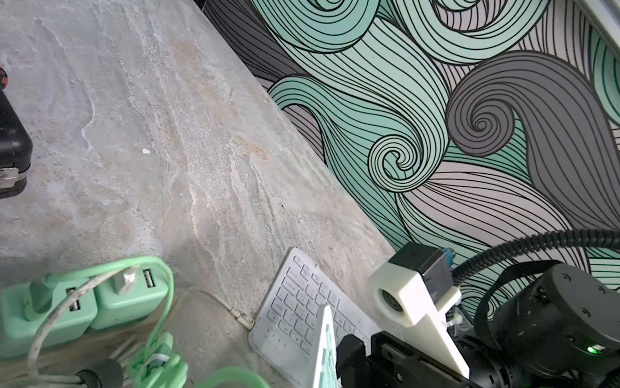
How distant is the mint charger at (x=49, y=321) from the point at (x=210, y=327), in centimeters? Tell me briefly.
The straight-line distance between the point at (x=210, y=327) and the mint charger at (x=49, y=321) is 17.2 cm.
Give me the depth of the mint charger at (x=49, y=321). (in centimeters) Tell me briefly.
The estimated depth of the mint charger at (x=49, y=321) from the camera is 12.7 cm.
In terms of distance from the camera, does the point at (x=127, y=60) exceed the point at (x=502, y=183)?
No
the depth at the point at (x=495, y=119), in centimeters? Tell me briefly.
The distance from the camera to the point at (x=495, y=119) is 56.5 cm.
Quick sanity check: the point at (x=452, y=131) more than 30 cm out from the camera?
Yes
